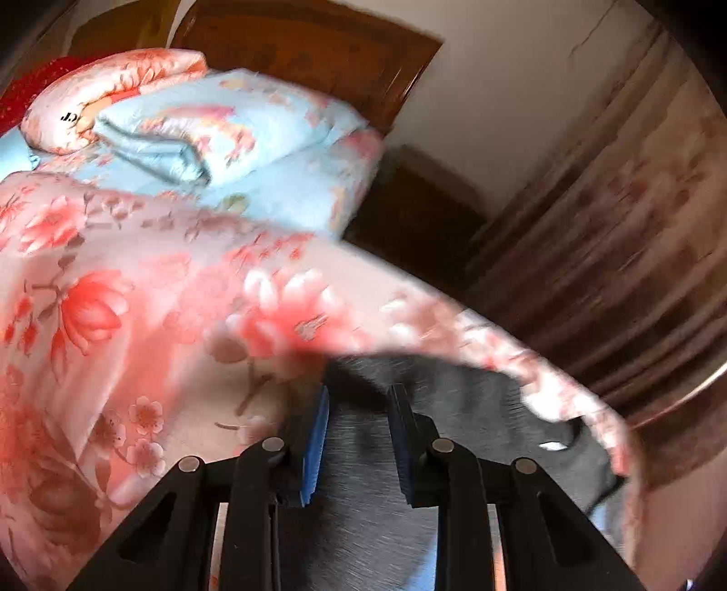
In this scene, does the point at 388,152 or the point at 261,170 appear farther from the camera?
the point at 388,152

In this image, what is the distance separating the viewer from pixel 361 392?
5.75 inches

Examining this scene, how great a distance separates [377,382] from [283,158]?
724 mm

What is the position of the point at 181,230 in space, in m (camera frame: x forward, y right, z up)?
(0.160, -0.123, 0.060)

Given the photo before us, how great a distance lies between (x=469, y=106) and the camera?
1.044 metres

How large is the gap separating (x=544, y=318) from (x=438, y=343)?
81.3cm

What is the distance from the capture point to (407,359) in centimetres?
16.9

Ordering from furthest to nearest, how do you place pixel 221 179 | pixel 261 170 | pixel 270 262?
pixel 261 170 > pixel 221 179 > pixel 270 262

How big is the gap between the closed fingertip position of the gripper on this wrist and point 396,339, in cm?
7.1

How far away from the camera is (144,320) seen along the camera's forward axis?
0.119 meters

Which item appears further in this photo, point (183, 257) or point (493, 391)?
point (493, 391)

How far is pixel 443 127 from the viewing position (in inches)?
46.28

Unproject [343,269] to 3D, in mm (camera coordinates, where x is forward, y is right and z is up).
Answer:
(209, -11, 36)

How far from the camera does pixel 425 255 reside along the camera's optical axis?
4.535 feet

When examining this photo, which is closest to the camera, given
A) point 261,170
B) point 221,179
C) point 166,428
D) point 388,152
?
point 166,428

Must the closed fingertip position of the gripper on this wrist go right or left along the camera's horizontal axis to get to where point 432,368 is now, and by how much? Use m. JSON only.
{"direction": "right", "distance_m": 0.048}

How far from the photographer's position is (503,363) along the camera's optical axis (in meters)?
0.233

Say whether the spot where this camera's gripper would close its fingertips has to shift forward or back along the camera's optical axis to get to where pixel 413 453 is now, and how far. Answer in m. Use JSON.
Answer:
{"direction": "back", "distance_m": 0.053}

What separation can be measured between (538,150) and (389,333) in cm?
156.0

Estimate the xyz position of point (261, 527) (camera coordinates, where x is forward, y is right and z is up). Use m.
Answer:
(0.046, -0.021, -0.047)

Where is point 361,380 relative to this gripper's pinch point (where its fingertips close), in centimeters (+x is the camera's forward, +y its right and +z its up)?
(2.0, 0.2, 0.0)

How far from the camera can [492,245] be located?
130.0cm

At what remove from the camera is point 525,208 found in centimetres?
112.2

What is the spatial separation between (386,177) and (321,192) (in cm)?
65.4

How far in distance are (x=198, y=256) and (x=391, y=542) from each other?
19.7 centimetres

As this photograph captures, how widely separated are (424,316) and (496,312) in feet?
3.265

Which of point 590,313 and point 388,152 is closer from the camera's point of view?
point 590,313
